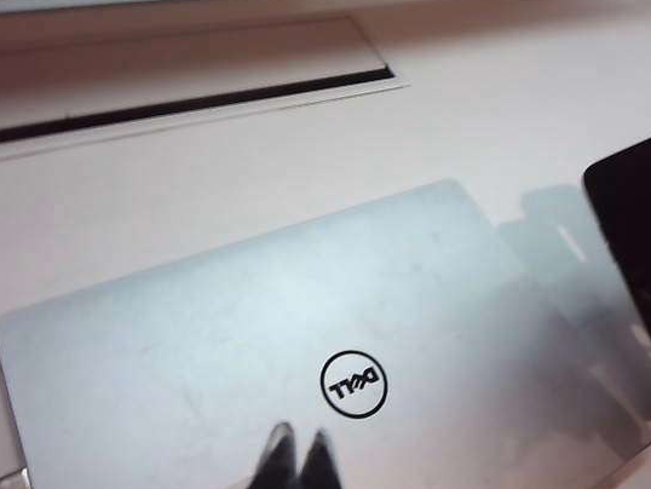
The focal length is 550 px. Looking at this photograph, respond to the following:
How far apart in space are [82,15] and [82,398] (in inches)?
13.63

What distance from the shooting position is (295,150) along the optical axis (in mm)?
441

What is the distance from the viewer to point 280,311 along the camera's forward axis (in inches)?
13.13

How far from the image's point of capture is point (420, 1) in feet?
2.019

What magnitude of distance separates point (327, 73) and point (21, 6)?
10.20 inches

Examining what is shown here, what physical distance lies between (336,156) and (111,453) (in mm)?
269

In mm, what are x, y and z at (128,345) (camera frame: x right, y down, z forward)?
(-105, 54, 304)

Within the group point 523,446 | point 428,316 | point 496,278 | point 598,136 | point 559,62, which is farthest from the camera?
point 559,62

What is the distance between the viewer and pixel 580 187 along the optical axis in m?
0.490

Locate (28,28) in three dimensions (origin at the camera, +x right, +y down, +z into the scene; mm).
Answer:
(-239, -175, 456)

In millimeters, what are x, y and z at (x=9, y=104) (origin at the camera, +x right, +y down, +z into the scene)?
(-227, -101, 407)

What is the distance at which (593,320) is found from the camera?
0.404 metres

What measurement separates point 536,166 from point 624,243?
0.172 metres

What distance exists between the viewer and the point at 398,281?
0.365 metres

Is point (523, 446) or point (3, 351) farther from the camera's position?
point (523, 446)

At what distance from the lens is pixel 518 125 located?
523mm

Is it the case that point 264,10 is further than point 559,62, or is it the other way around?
point 559,62

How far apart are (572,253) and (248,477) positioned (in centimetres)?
30.9

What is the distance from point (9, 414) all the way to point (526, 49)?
1.927 ft

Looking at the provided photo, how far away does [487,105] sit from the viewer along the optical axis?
0.531m

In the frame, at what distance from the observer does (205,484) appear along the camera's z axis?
27.3 cm

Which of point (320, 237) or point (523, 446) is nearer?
point (523, 446)

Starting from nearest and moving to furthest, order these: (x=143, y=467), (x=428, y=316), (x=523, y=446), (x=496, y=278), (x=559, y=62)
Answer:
(x=143, y=467) → (x=523, y=446) → (x=428, y=316) → (x=496, y=278) → (x=559, y=62)
